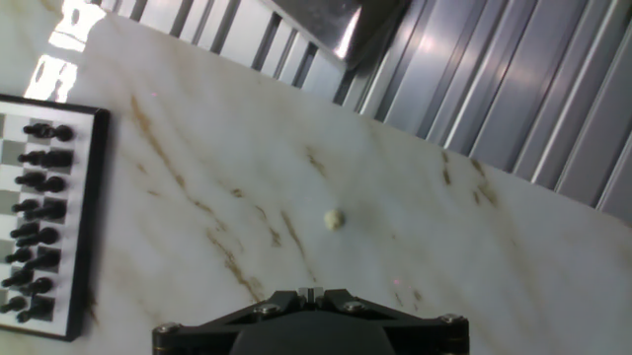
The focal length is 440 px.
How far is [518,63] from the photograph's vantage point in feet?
1.272

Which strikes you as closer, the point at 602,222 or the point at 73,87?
the point at 602,222

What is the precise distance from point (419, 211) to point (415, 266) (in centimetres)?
4.9

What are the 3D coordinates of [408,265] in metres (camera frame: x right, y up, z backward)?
(0.080, -0.082, -0.397)

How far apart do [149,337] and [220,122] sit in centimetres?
21.0

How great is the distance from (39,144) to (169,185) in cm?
11.8

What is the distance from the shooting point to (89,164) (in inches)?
15.69

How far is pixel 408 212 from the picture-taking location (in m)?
0.396

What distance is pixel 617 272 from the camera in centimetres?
38.7

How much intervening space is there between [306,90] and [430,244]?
0.176m

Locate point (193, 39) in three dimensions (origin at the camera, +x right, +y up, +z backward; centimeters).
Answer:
(-11.4, 12.1, -40.6)

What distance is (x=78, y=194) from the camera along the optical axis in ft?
1.311

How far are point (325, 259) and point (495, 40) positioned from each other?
243 millimetres

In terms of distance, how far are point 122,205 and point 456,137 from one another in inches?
12.16

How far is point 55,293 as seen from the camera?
404 mm

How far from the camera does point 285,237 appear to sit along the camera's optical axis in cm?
40.4

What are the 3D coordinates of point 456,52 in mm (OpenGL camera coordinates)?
(120, 105, -391)

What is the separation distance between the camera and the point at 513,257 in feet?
1.285

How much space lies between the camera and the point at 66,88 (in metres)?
0.412
